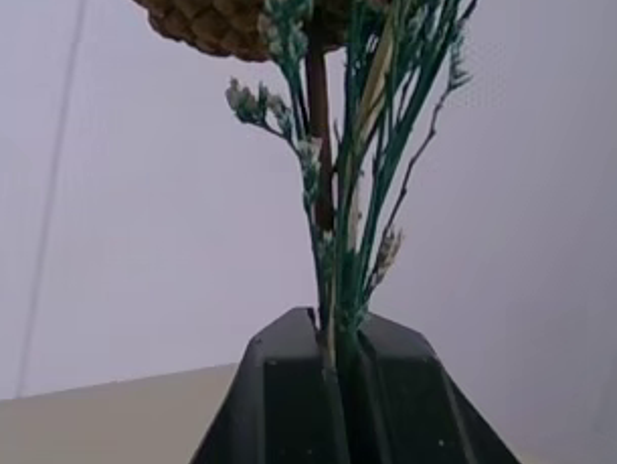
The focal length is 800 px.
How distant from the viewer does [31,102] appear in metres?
0.546

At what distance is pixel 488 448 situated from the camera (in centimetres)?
7.0

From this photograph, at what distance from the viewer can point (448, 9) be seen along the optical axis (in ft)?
0.270

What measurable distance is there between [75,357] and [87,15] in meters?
0.270

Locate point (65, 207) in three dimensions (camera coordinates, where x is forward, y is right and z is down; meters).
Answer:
(0.591, -0.183, -0.018)

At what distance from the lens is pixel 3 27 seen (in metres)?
0.515

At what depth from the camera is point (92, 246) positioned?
61.9cm

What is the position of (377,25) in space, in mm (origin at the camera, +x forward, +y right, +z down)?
(85, 7, -21)

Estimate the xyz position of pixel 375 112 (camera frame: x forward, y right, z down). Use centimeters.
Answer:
(8.3, 0.7, -1.2)

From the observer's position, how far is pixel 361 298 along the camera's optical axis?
3.33 inches

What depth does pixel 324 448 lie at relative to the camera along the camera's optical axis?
67mm

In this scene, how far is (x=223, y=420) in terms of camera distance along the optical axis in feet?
0.239

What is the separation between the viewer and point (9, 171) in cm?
54.6
